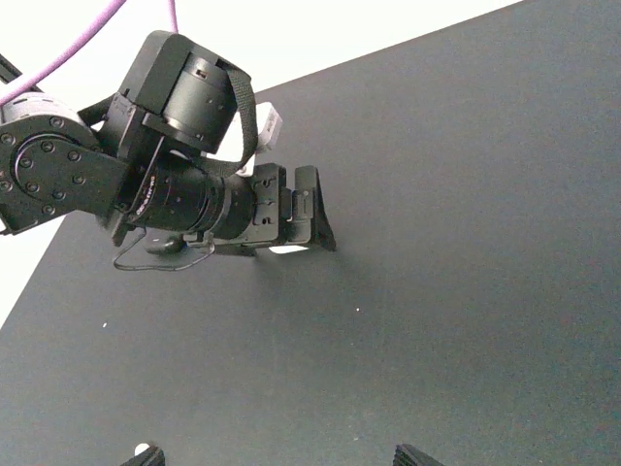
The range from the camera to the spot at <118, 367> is 461 millimetres.
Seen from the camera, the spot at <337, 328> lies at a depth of 367 millimetres.
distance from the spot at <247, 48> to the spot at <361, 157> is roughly 312 millimetres
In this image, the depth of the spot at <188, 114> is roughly 252 millimetres.
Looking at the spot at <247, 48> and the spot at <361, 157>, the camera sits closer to the spot at <361, 157>.
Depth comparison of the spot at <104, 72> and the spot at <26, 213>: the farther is the spot at <104, 72>.
